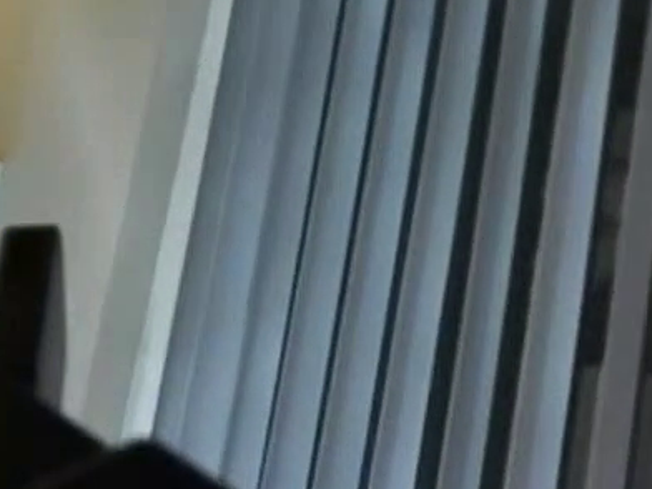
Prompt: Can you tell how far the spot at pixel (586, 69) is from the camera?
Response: The camera is 137.7 centimetres from the spot at pixel (586, 69).

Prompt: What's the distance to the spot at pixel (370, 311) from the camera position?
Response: Around 149.8 centimetres.

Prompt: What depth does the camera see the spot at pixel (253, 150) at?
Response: Roughly 170.0 centimetres from the viewpoint.

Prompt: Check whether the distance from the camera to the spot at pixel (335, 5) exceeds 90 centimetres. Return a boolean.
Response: True

